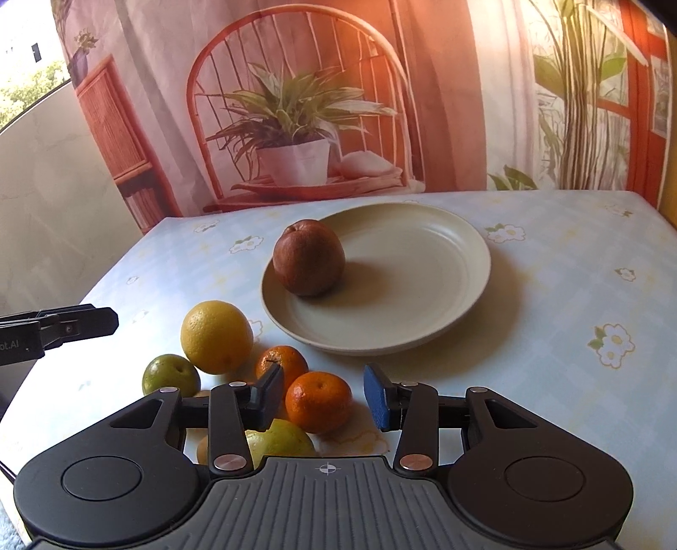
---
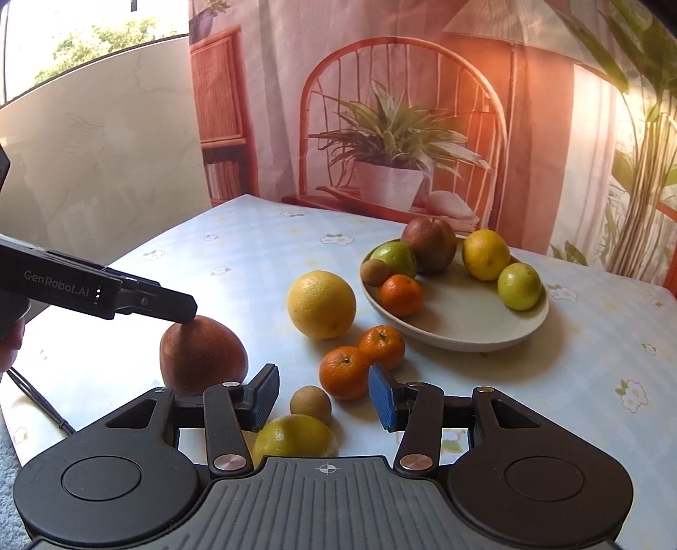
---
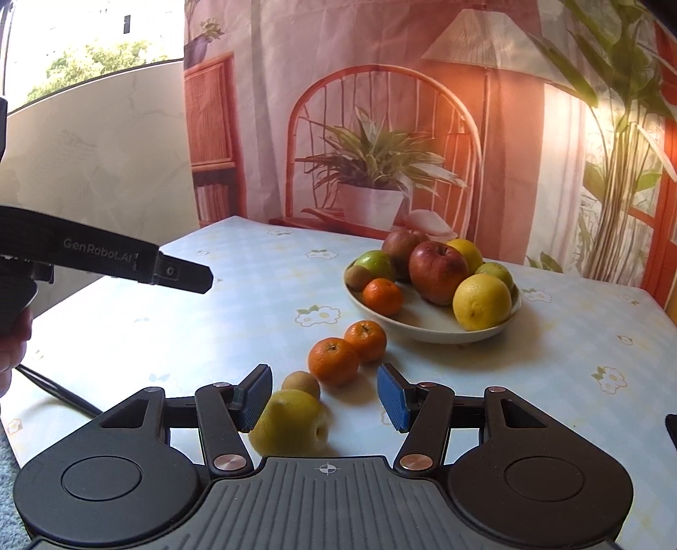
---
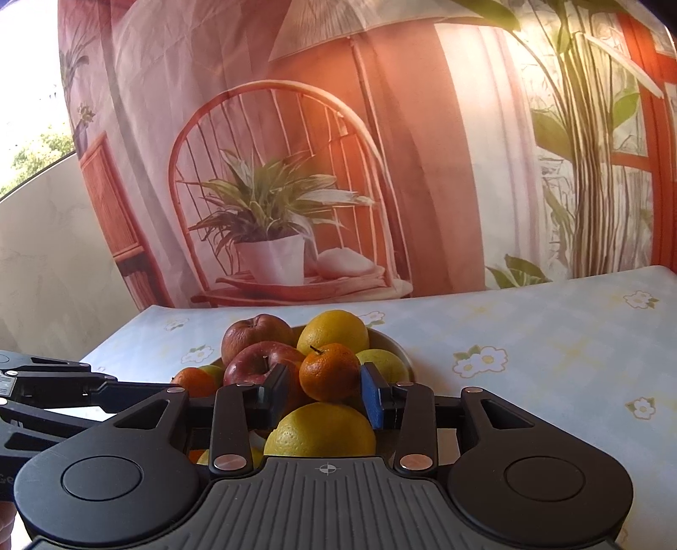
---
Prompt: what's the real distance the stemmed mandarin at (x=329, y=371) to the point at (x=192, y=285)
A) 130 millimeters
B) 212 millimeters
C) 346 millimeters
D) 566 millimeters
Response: D

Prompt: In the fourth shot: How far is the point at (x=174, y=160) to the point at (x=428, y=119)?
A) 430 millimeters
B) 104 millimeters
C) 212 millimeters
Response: A

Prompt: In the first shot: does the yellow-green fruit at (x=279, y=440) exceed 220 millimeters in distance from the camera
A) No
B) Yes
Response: A

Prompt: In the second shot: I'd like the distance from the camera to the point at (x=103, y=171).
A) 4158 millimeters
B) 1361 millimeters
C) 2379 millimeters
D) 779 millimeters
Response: D

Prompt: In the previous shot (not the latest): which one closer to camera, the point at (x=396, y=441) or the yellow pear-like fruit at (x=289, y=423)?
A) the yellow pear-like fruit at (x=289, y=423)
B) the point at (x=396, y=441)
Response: A

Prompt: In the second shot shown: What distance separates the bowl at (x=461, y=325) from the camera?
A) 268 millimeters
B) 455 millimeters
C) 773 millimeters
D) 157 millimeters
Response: A

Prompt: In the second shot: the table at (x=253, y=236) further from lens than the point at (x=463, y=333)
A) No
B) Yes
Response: B

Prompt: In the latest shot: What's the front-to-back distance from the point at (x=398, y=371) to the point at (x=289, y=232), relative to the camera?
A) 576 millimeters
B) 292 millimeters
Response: B

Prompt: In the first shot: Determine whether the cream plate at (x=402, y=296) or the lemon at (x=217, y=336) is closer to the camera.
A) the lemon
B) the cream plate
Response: A

